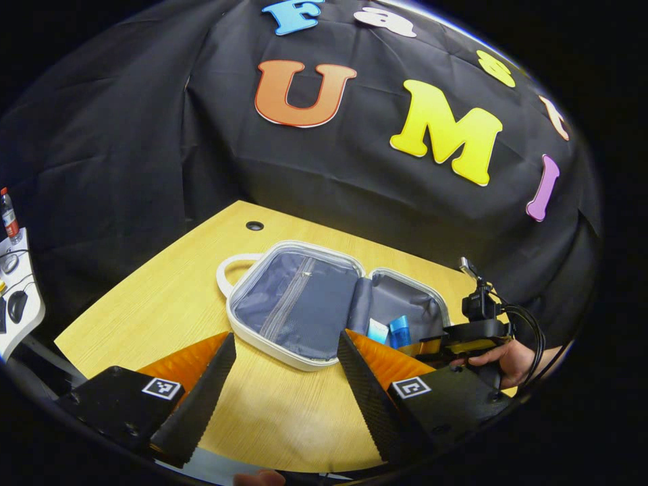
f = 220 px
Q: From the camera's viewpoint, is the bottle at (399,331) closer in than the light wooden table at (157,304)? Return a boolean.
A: false
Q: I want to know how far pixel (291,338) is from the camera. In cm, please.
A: 26.7 cm
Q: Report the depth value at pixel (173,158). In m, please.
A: 0.556 m
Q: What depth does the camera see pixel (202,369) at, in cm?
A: 7.9 cm
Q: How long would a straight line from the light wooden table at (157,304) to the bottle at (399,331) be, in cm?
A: 45.1 cm
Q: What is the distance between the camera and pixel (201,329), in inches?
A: 10.6 in
